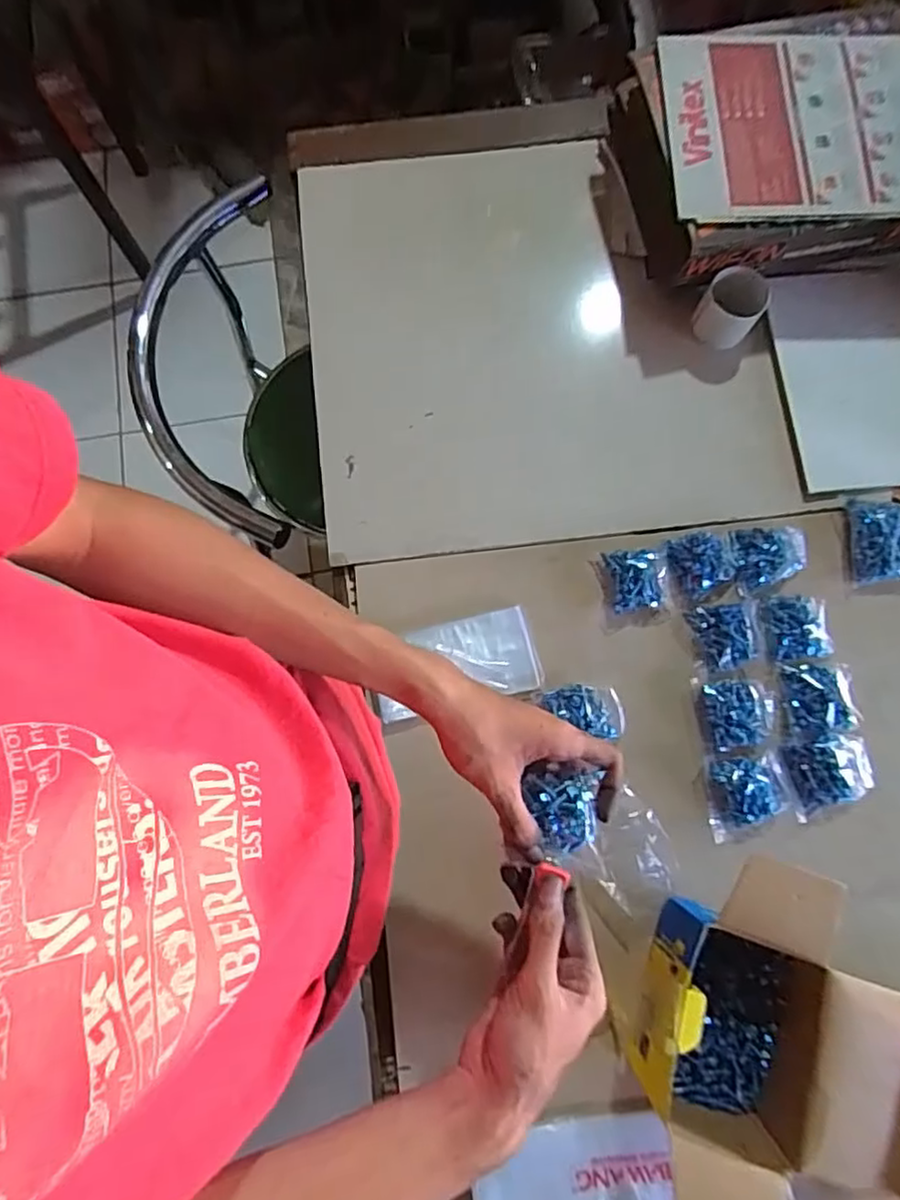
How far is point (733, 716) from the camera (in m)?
0.592
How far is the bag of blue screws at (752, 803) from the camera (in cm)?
58.6
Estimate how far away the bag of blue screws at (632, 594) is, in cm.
63.0
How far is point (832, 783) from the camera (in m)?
0.582
